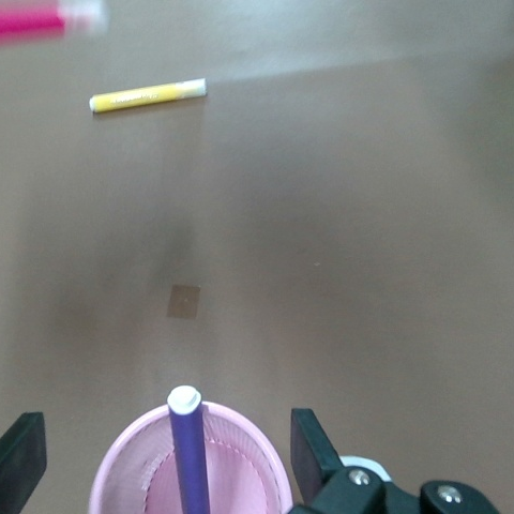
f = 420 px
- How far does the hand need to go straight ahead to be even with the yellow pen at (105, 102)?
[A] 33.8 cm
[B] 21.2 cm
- A
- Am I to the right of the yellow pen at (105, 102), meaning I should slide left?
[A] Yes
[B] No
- A
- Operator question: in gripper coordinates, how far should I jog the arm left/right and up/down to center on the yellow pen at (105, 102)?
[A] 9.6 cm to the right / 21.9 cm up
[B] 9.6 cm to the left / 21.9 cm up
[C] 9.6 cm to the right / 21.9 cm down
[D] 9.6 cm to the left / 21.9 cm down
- B
